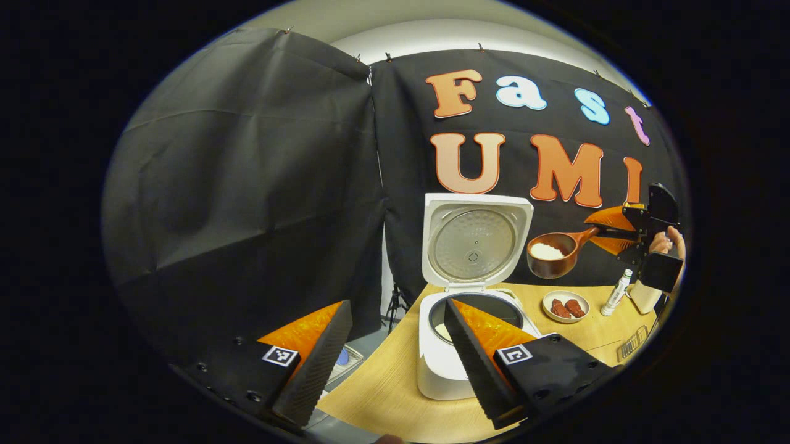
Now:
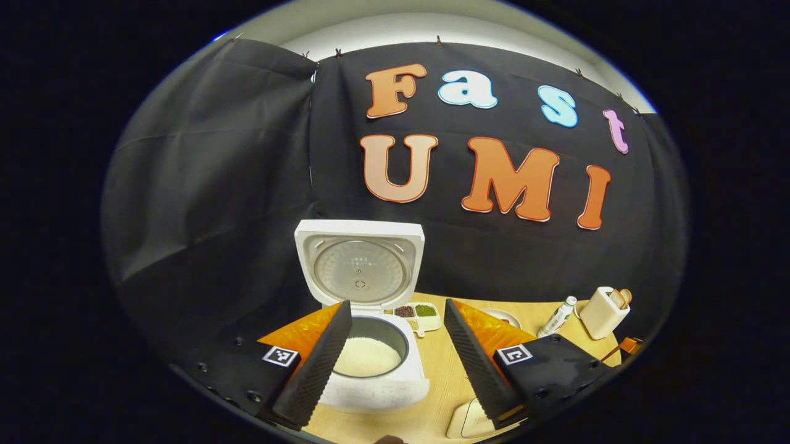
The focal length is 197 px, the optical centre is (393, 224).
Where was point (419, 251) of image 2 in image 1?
[529, 221]
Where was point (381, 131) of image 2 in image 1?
[449, 130]
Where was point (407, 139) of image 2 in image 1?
[477, 137]
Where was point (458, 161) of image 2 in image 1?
[522, 156]
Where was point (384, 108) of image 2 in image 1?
[450, 109]
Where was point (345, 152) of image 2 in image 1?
[413, 150]
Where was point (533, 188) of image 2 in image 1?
[586, 178]
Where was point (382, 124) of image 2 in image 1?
[448, 124]
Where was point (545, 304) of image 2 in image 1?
[601, 287]
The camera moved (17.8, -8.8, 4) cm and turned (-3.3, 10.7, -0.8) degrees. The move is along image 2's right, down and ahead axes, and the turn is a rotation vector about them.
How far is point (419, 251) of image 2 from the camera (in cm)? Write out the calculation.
Match in image 1: (529, 221)
Lens distortion: too large to triangulate
Depth: about 36.9 cm
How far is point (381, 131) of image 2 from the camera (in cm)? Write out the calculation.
Match in image 1: (449, 130)
Lens distortion: too large to triangulate
Depth: about 76.3 cm
